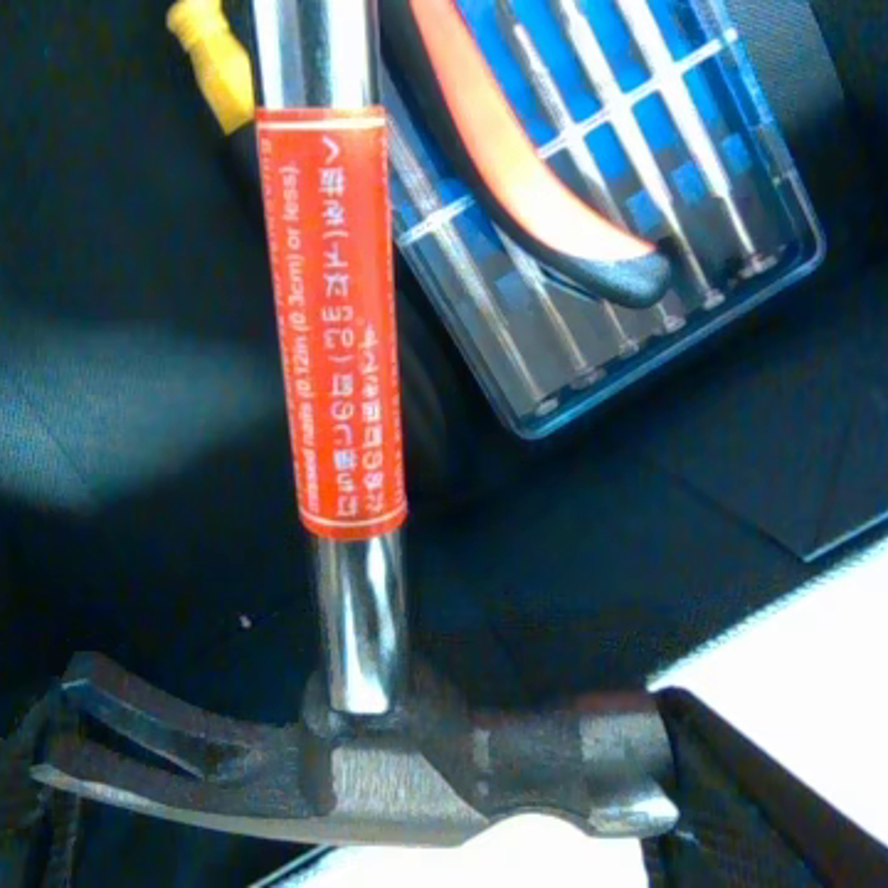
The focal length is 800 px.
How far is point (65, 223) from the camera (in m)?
0.153
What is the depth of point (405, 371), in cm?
16.5
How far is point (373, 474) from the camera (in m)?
0.070
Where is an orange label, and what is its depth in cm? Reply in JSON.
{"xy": [321, 146], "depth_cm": 5.9}
